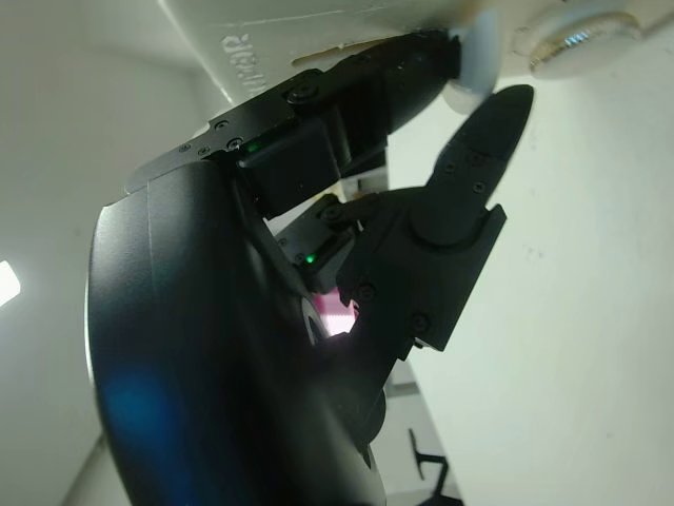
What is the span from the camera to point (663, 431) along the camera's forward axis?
0.139m
